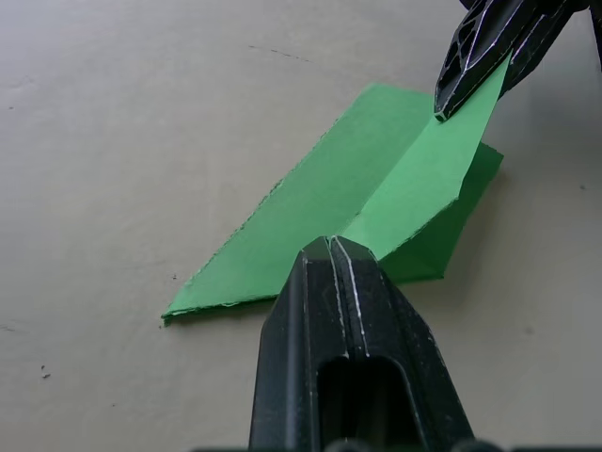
In the depth comparison of the point at (236, 72) and the point at (121, 284), the closer one is the point at (121, 284).
Of the point at (488, 288) and the point at (230, 15), the one farther from the camera is the point at (230, 15).
The camera is separated from the point at (384, 64) by 7.7 inches.
From the viewpoint of this photo, the point at (267, 287) is 4.7 inches away.
